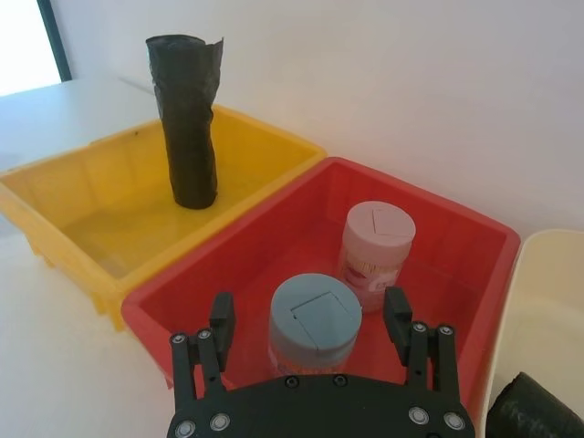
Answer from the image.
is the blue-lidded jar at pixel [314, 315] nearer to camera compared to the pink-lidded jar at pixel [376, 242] yes
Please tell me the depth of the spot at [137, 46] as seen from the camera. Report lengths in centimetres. 54.1 cm
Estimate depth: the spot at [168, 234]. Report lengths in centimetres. 34.5 cm
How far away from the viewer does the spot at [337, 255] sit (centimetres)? 33.9 cm
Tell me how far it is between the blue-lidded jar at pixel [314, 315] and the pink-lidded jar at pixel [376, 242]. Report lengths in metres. 0.077 m
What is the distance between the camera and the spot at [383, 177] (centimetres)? 33.2 cm
